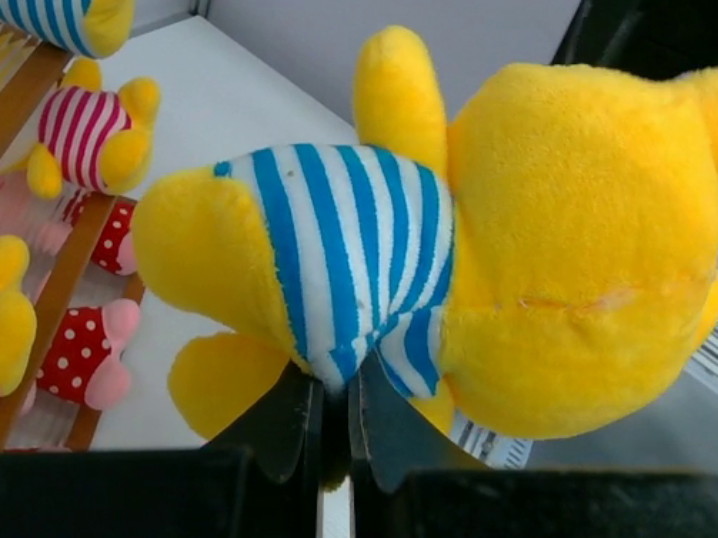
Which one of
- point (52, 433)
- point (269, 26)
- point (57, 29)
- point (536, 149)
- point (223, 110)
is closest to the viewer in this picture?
point (536, 149)

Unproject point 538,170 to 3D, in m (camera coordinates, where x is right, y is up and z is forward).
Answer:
(0.044, 0.024, 0.140)

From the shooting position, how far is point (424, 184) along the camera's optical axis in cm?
13.7

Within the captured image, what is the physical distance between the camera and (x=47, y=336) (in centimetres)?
38.6

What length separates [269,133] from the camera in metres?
0.885

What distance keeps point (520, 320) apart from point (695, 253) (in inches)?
1.78

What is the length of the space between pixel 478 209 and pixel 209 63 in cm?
90.7

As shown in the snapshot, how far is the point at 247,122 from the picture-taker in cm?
88.0

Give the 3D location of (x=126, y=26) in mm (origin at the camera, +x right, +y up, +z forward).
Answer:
(-158, 165, 372)

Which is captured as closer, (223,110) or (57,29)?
(57,29)

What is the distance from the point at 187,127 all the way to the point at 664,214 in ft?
2.550

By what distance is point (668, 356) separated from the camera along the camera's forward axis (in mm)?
142

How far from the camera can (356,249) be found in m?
0.119

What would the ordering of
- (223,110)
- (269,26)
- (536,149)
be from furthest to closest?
(269,26) → (223,110) → (536,149)

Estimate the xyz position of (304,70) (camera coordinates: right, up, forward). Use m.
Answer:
(-0.099, 0.360, 1.014)

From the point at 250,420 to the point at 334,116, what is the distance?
3.125 feet

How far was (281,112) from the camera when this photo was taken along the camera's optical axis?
3.064 ft

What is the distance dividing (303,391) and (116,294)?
541mm

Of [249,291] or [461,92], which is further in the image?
[461,92]

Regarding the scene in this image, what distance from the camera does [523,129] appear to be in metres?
0.143

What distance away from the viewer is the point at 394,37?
0.498 ft

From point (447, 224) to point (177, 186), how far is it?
0.066 m

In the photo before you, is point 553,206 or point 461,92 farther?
point 461,92
